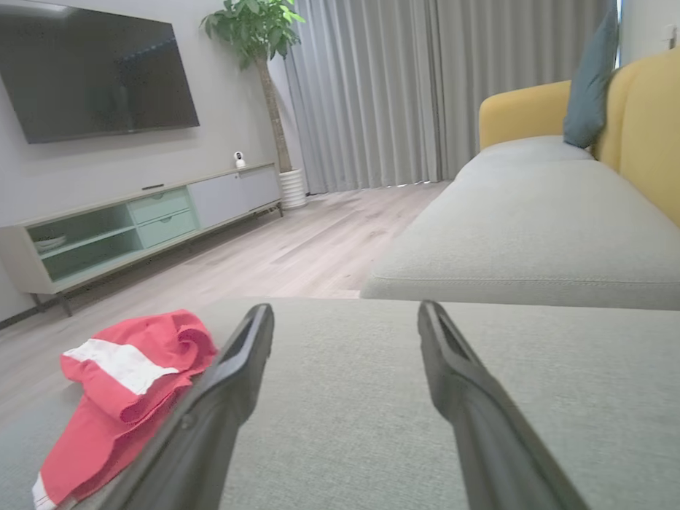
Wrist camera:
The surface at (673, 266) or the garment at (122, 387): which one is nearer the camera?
the garment at (122, 387)

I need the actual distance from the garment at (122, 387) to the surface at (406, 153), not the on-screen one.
374 centimetres

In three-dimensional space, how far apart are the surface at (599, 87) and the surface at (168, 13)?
286 centimetres

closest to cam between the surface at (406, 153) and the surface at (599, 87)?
the surface at (599, 87)

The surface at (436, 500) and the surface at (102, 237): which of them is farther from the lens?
the surface at (102, 237)

